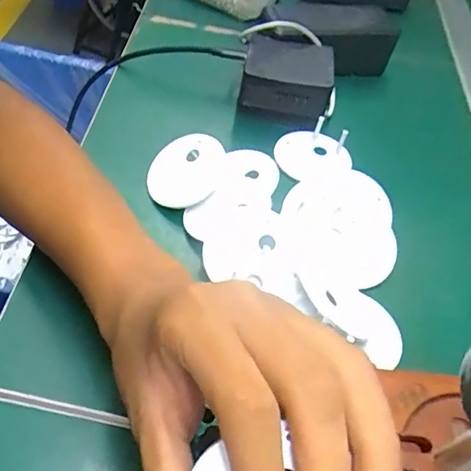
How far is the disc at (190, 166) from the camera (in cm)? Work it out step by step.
Edges: (148, 171), (222, 171)
Real span: about 5.5 cm
Span in the image = 222 - 148 = 74 px
Focal length: about 520 px
Distance from the camera = focal length * real span / span in the image = 520 * 5.5 / 74 = 38.6 cm
